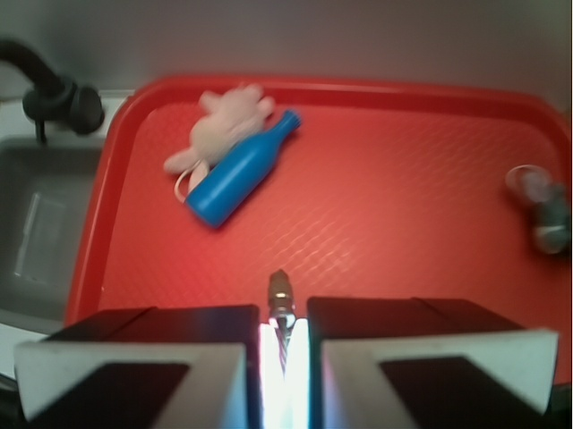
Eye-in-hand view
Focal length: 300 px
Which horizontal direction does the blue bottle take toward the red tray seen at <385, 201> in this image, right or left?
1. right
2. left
1.
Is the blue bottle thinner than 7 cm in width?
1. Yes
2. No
1.
